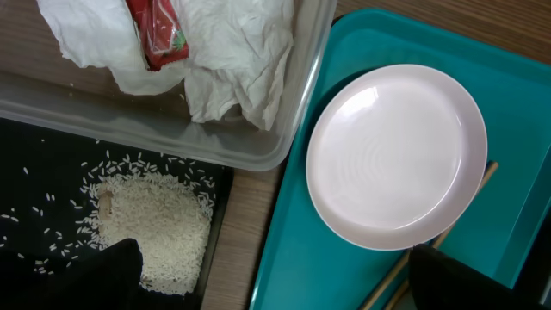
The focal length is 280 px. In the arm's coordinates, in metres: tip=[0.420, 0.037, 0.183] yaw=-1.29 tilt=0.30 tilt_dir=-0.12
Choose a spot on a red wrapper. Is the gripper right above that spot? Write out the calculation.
Red wrapper: at (165, 47)
Spot straight below the gripper: (252, 156)
Error right in the picture ≈ -0.070 m
Error up in the picture ≈ 0.094 m
Picture right, in the arm's axes = (cos(yaw), sin(yaw)) = (cos(-1.29), sin(-1.29)) = (0.277, -0.961)
Picture up, in the arm's axes = (-sin(yaw), cos(yaw)) = (0.961, 0.277)
Move = error right · picture right + error up · picture up = -0.070 · (0.277, -0.961) + 0.094 · (0.961, 0.277) = (0.071, 0.093) m
Goal = tip + move = (0.420, 0.037) + (0.071, 0.093) = (0.491, 0.130) m
Length of the move = √(0.071² + 0.093²) = 0.117 m
Lined up (within 0.02 m)? 0.117 ≥ 0.02, so no
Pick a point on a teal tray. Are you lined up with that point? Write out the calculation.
Teal tray: at (320, 274)
Spot straight below the gripper: (252, 156)
Error right in the picture ≈ 0.076 m
Error up in the picture ≈ -0.135 m
Picture right, in the arm's axes = (cos(yaw), sin(yaw)) = (cos(-1.29), sin(-1.29)) = (0.277, -0.961)
Picture up, in the arm's axes = (-sin(yaw), cos(yaw)) = (0.961, 0.277)
Move = error right · picture right + error up · picture up = 0.076 · (0.277, -0.961) + (-0.135) · (0.961, 0.277) = (-0.109, -0.110) m
Goal = tip + move = (0.420, 0.037) + (-0.109, -0.110) = (0.311, -0.073) m
Length of the move = √((-0.109)² + (-0.110)²) = 0.155 m
Lined up (within 0.02 m)? 0.155 ≥ 0.02, so no
